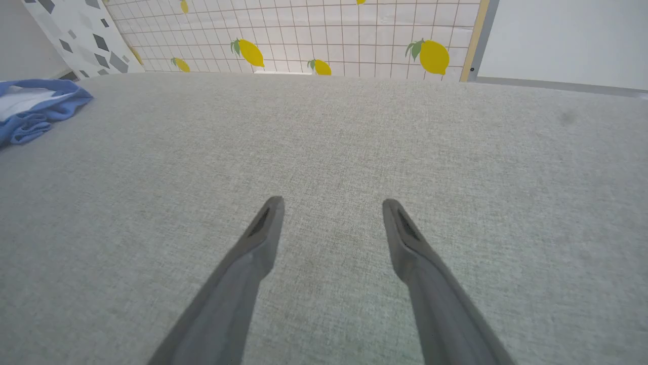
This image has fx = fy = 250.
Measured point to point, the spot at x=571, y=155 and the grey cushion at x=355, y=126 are 0.152 m apart.
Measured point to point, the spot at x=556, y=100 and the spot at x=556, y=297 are 0.202 m apart.
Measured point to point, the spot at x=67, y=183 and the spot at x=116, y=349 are 0.164 m apart.
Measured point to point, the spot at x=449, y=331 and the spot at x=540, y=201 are 0.125 m apart.
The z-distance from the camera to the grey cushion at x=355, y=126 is 0.209 m.
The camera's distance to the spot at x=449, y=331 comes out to 0.060 m.
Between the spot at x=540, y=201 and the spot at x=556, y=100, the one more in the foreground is the spot at x=540, y=201.
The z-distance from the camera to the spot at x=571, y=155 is 0.165 m.
